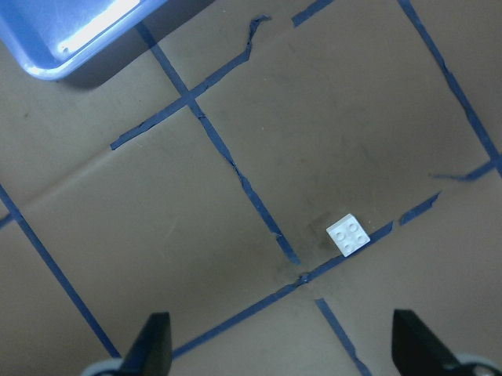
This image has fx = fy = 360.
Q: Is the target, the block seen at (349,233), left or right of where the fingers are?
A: right
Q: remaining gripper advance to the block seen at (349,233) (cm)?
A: approximately 21.8 cm
